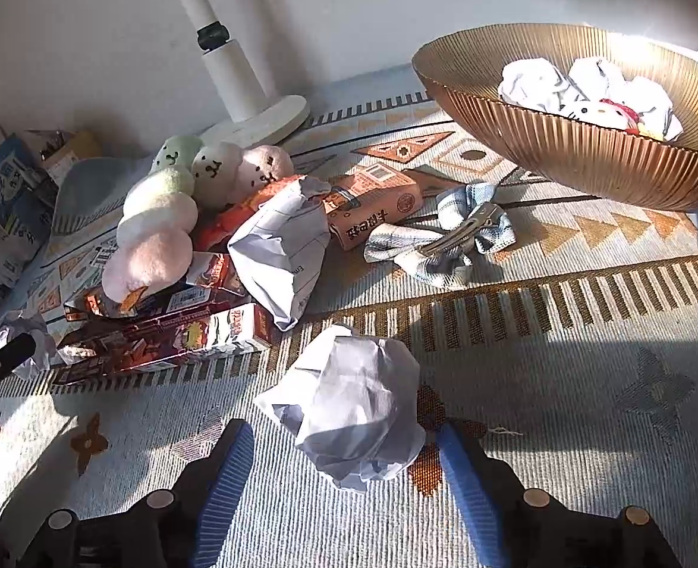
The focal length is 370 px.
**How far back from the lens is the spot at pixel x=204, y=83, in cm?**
approximately 42.4 cm

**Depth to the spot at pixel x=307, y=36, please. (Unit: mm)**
approximately 383 mm

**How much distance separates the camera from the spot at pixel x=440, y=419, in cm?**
approximately 12.8 cm

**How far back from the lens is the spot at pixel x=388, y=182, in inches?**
approximately 8.1 in

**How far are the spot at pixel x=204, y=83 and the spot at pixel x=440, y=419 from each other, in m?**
approximately 0.501 m

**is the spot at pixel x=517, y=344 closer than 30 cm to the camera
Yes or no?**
yes

